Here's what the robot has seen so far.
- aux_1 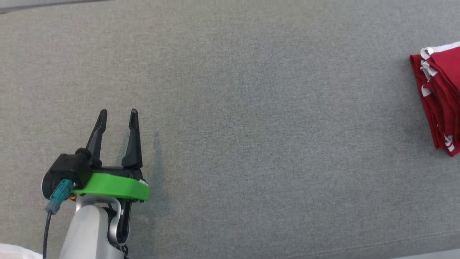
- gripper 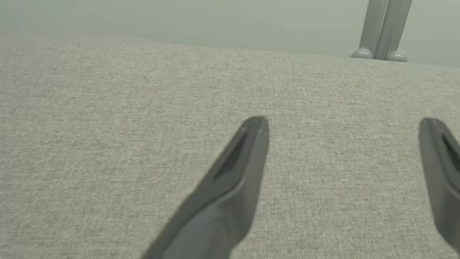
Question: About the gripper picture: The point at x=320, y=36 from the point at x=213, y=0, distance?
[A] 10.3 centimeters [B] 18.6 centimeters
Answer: [B] 18.6 centimeters

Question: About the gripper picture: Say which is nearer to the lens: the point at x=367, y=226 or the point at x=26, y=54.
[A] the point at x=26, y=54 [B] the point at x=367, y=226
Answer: [B] the point at x=367, y=226

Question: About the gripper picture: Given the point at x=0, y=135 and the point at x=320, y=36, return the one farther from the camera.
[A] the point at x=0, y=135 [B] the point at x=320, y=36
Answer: [B] the point at x=320, y=36

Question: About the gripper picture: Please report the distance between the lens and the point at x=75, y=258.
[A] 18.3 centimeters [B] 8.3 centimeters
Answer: [A] 18.3 centimeters

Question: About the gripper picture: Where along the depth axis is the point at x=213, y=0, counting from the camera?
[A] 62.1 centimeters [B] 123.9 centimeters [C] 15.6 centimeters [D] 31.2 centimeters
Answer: [A] 62.1 centimeters

